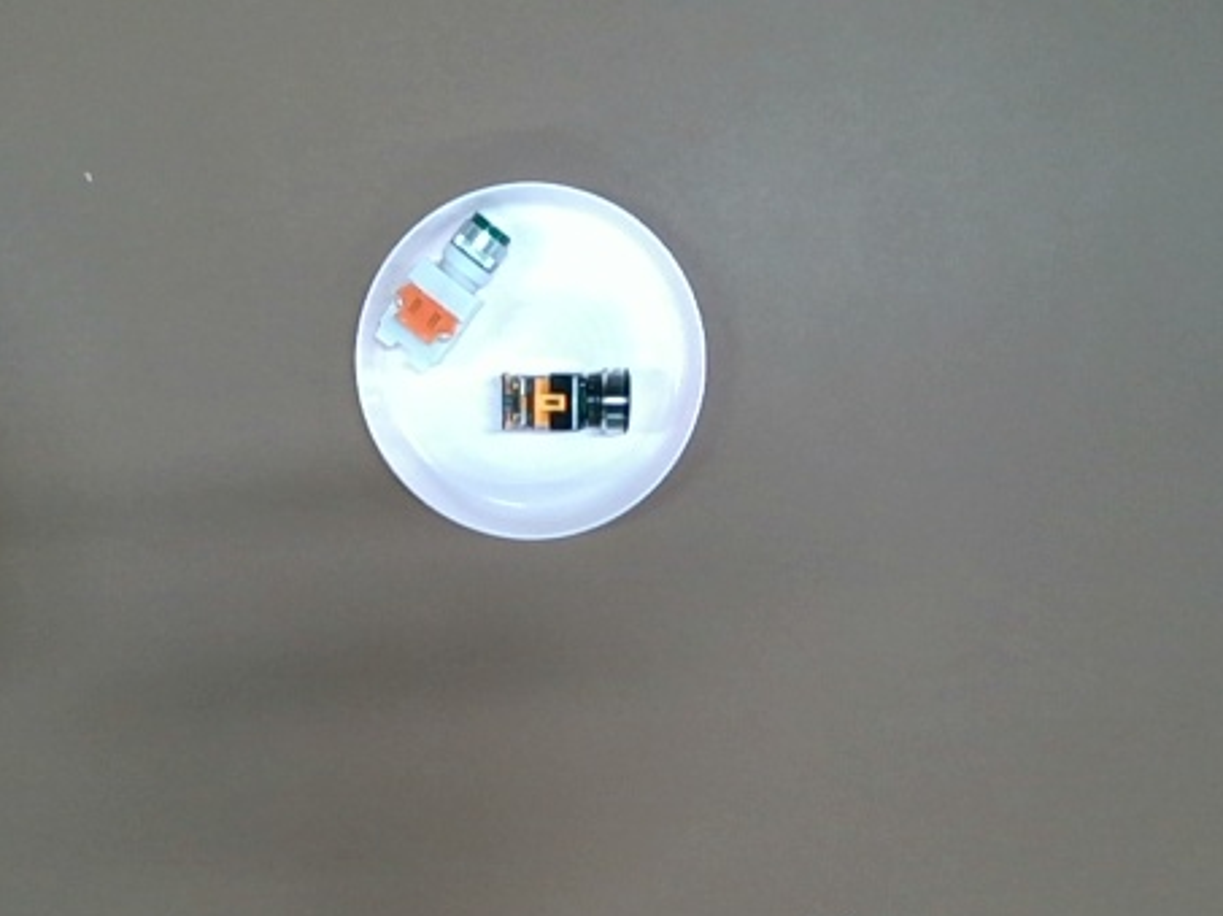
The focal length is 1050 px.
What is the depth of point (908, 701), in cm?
59.4
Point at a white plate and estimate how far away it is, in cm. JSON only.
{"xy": [587, 295], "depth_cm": 55.0}
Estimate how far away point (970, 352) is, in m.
0.550
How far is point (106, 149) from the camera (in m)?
0.548
